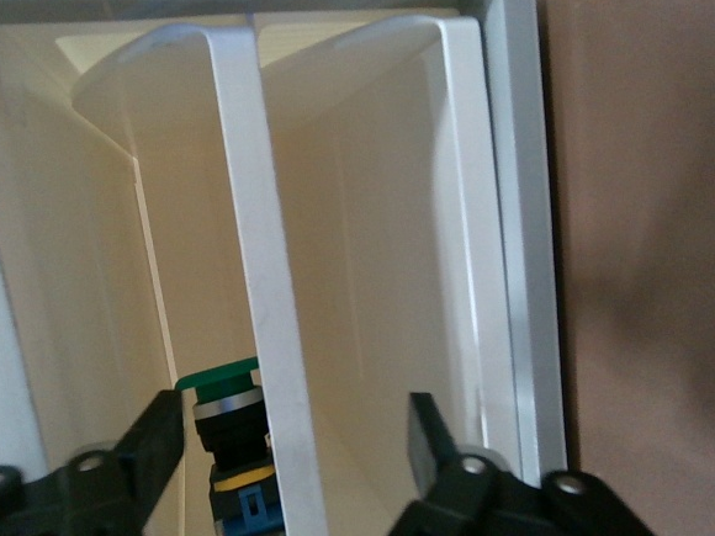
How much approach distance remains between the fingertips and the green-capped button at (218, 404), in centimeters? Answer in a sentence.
For the fingertips to be even with the green-capped button at (218, 404), the arm must advance 1.9 cm.
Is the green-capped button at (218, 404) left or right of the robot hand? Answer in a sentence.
From the hand's current position, the green-capped button at (218, 404) is to the left.
